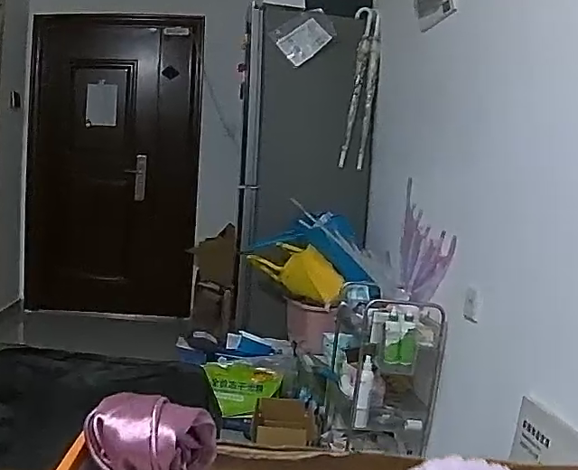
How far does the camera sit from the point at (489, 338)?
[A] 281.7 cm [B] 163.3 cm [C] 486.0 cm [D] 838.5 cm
B
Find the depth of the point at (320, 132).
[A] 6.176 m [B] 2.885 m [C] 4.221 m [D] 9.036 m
B
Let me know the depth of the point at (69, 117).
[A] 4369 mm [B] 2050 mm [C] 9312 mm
A
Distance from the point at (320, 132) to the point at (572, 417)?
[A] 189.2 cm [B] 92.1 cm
A
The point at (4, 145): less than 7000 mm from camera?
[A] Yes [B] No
A
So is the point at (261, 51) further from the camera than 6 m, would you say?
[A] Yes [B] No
B
